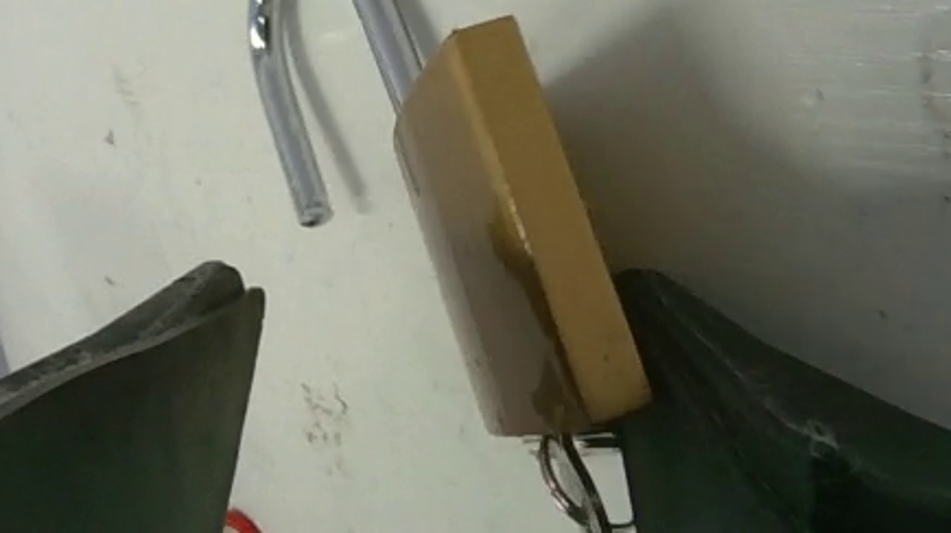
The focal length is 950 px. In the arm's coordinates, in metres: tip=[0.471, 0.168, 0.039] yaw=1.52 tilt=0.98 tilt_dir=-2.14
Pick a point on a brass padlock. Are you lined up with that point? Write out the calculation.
Brass padlock: pixel (527, 291)
Going straight down, the gripper lands at: (442, 279)
Offset right in the picture ≈ 0.031 m
Offset up in the picture ≈ 0.018 m
Picture right, in the arm's axes = (cos(yaw), sin(yaw)) = (cos(1.52), sin(1.52)) = (0.051, 0.999)
Picture up, in the arm's axes = (-sin(yaw), cos(yaw)) = (-0.999, 0.051)
Move = offset right × picture right + offset up × picture up = 0.031 × (0.051, 0.999) + 0.018 × (-0.999, 0.051) = (-0.016, 0.032) m
New position = tip + move = (0.471, 0.168) + (-0.016, 0.032) = (0.455, 0.200) m
Distance to move = √((-0.016)² + 0.032²) = 0.036 m
Lined up (within 0.02 m)? 0.036 ≥ 0.02, so no
